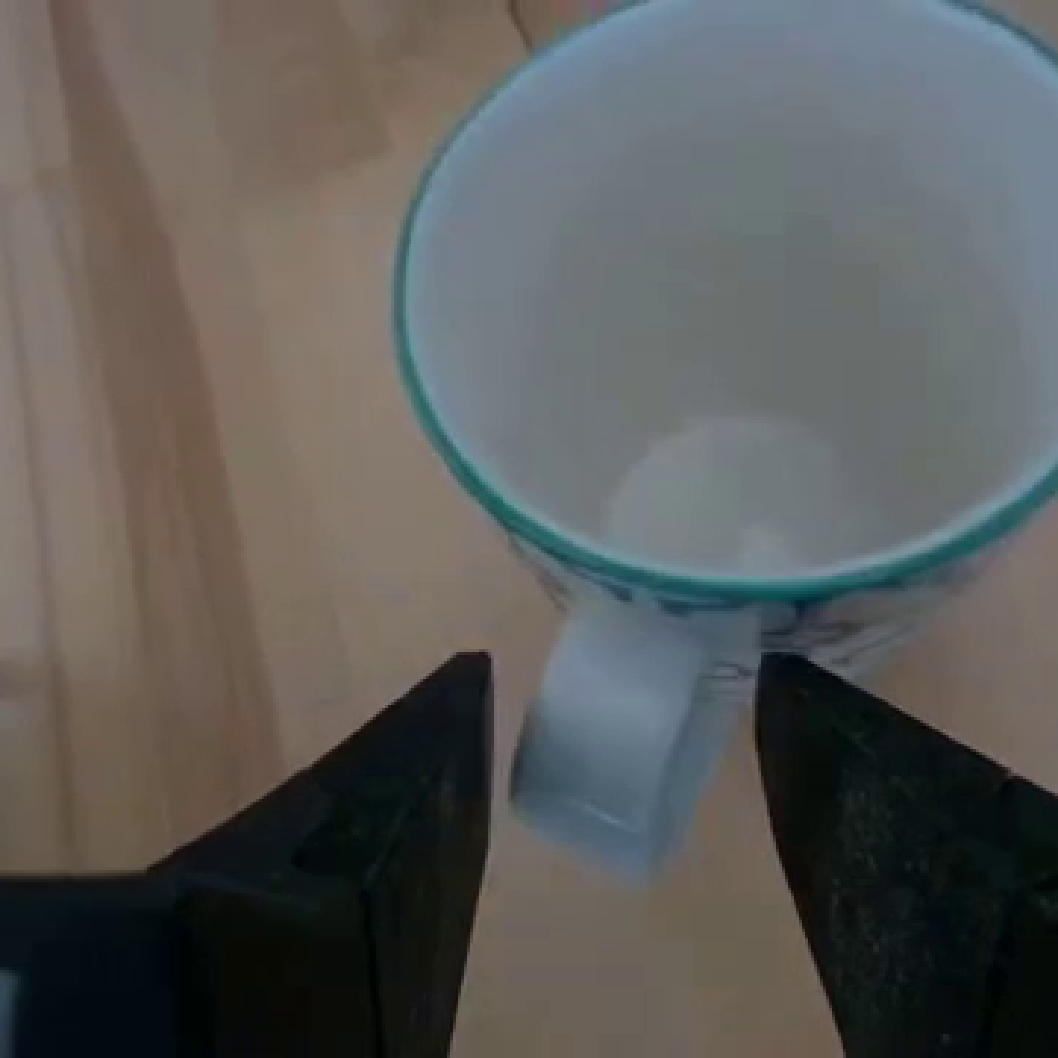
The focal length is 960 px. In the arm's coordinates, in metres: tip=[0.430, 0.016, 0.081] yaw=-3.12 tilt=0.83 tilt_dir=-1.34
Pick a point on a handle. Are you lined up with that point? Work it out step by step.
Handle: at (630, 721)
Going straight down, the gripper lands at: (644, 704)
Offset right in the picture ≈ -0.001 m
Offset up in the picture ≈ -0.003 m
Picture right, in the arm's axes = (cos(yaw), sin(yaw)) = (cos(-3.12), sin(-3.12)) = (-1.000, -0.022)
Picture up, in the arm's axes = (-sin(yaw), cos(yaw)) = (0.022, -1.000)
Move = offset right * picture right + offset up * picture up = -0.001 * (-1.000, -0.022) + (-0.003) * (0.022, -1.000) = (0.001, 0.003) m
New position = tip + move = (0.430, 0.016) + (0.001, 0.003) = (0.431, 0.019) m
Length of the move = sqrt(0.001^2 + 0.003^2) = 0.003 m
Lined up (within 0.02 m)? 0.003 < 0.02, so yes
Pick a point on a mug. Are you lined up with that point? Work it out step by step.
Mug: at (774, 277)
Going straight down, the gripper lands at: (644, 704)
Offset right in the picture ≈ 0.022 m
Offset up in the picture ≈ 0.070 m
Picture right, in the arm's axes = (cos(yaw), sin(yaw)) = (cos(-3.12), sin(-3.12)) = (-1.000, -0.022)
Picture up, in the arm's axes = (-sin(yaw), cos(yaw)) = (0.022, -1.000)
Move = offset right * picture right + offset up * picture up = 0.022 * (-1.000, -0.022) + 0.070 * (0.022, -1.000) = (-0.020, -0.070) m
New position = tip + move = (0.430, 0.016) + (-0.020, -0.070) = (0.410, -0.054) m
Length of the move = sqrt((-0.020)^2 + (-0.070)^2) = 0.073 m
Lined up (within 0.02 m)? 0.073 >= 0.02, so no
